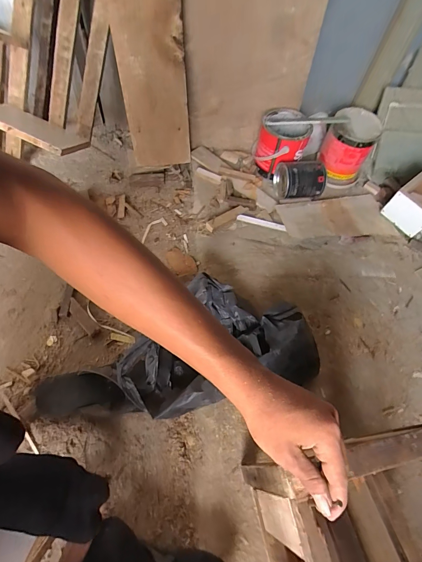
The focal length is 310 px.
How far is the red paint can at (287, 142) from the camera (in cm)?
98.2
